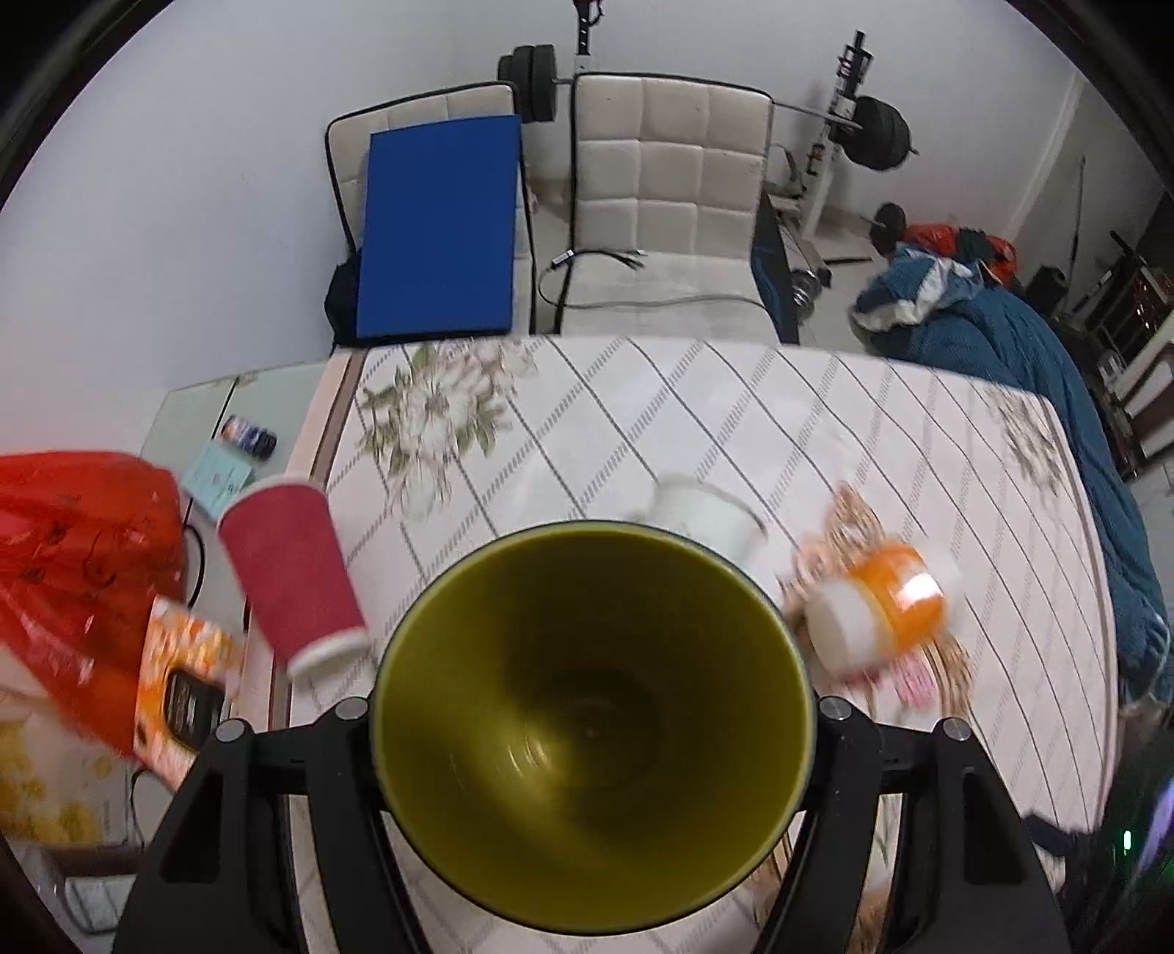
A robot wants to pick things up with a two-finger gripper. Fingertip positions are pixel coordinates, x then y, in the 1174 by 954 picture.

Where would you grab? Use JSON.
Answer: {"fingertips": [[247, 616], [349, 550]]}

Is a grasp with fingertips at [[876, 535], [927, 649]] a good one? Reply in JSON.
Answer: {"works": true}

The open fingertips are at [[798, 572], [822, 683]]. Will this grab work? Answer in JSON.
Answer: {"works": false, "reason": "slips"}

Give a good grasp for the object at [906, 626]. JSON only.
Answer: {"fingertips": [[860, 541], [913, 666]]}

